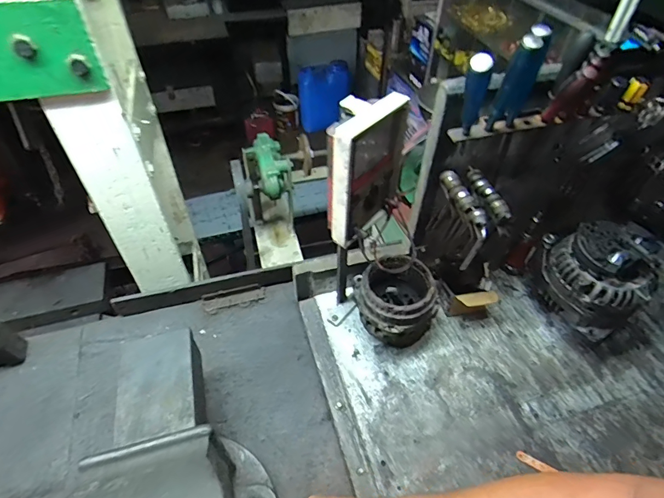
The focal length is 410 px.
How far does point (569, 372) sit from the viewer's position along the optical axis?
70.2cm

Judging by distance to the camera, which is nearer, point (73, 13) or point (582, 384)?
point (73, 13)

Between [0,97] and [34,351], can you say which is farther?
[34,351]

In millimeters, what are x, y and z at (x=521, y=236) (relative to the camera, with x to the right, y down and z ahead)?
(362, -25, 783)

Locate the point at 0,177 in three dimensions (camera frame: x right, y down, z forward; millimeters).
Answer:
(-671, -146, 830)

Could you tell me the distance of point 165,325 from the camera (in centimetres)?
78.4

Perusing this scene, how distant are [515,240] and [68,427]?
0.855 meters

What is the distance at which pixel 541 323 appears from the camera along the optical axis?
0.768 meters

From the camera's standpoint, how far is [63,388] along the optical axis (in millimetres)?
705

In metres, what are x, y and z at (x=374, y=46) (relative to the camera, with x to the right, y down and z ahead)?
(0.170, -0.815, 1.652)

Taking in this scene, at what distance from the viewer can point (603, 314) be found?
0.655m

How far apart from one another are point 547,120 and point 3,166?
1.009m

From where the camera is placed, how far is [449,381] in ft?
2.261

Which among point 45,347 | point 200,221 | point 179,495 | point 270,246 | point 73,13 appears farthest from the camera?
point 200,221

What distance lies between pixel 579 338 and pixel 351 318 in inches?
16.15

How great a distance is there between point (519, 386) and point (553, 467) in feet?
0.407

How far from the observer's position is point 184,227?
120.2 centimetres

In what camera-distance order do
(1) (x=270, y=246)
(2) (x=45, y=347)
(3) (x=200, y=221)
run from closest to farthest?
1. (2) (x=45, y=347)
2. (1) (x=270, y=246)
3. (3) (x=200, y=221)

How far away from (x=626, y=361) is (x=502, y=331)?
0.209 meters

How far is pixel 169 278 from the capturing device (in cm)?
92.0

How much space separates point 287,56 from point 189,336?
249.9 cm

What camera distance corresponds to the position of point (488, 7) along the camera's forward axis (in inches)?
42.29

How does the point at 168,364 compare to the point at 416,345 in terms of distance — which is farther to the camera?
the point at 416,345
